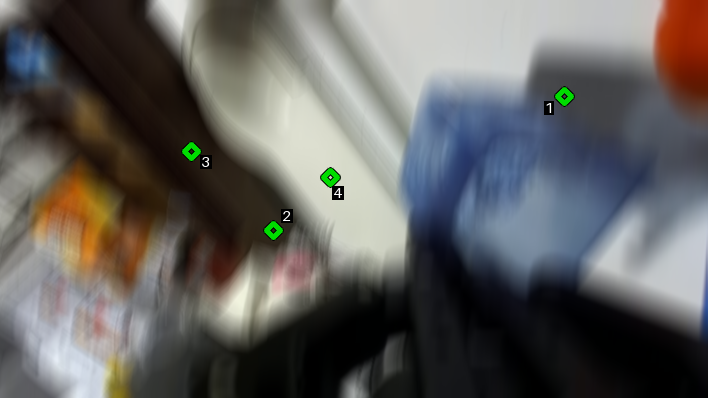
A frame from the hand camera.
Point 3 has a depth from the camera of 37.6 centimeters.
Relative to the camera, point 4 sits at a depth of 36.5 centimeters.
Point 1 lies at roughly 21.6 centimeters from the camera.
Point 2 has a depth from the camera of 46.4 centimeters.
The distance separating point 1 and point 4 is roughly 19.8 centimeters.
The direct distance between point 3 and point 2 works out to 12.8 centimeters.
